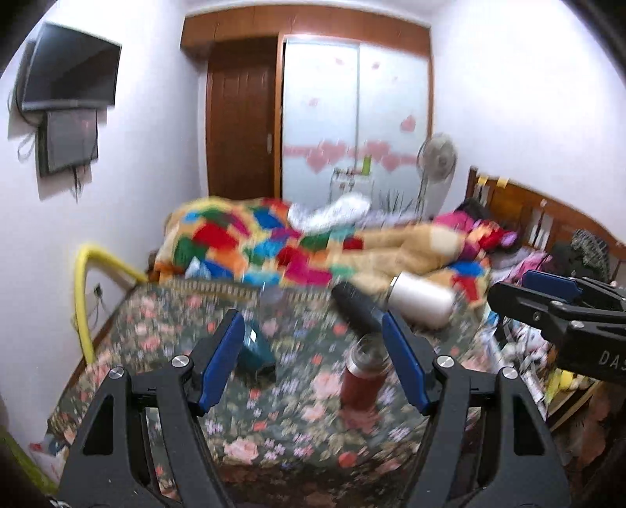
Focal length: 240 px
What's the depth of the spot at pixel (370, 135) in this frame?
2.005 m
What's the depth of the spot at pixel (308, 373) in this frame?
0.356 m
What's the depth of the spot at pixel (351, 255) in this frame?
0.857 m
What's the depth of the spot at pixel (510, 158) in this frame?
1.050 m
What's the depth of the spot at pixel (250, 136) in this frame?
2.440 m
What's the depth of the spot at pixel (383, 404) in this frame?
0.300 m
